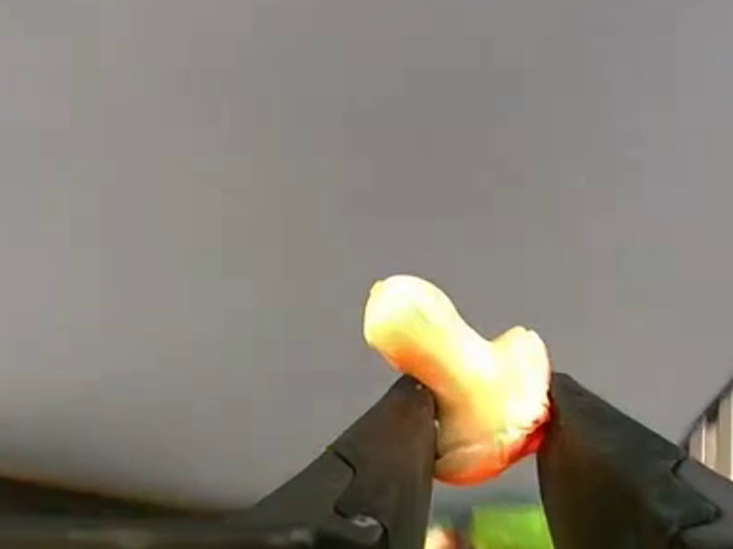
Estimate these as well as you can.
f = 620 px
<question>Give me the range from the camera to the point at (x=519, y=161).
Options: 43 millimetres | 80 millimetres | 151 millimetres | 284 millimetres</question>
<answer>151 millimetres</answer>
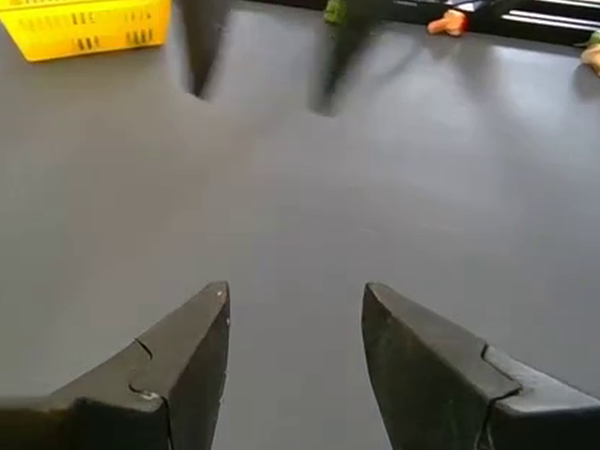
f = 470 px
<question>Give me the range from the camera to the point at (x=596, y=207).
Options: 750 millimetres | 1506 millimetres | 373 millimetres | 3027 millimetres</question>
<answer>373 millimetres</answer>
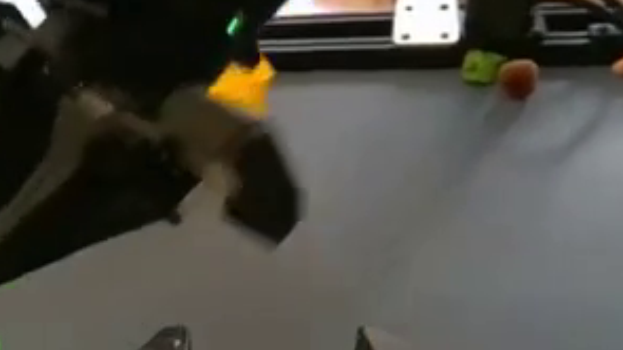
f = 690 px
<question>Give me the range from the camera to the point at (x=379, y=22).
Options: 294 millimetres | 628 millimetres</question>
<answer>628 millimetres</answer>
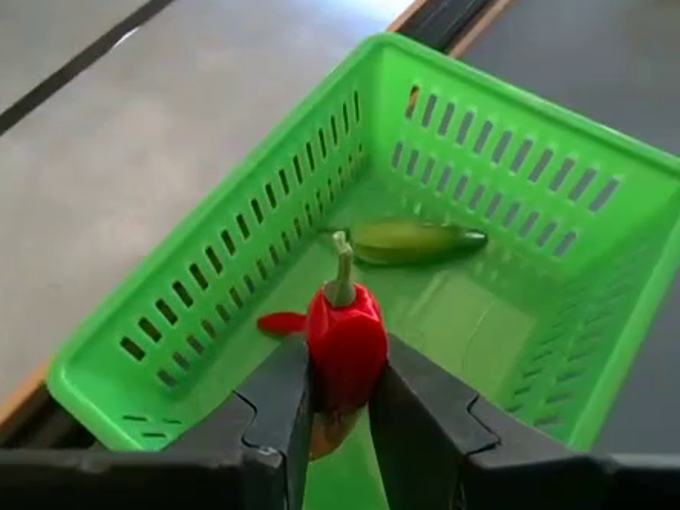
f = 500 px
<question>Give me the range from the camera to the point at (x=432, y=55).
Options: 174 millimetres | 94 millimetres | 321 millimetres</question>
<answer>174 millimetres</answer>
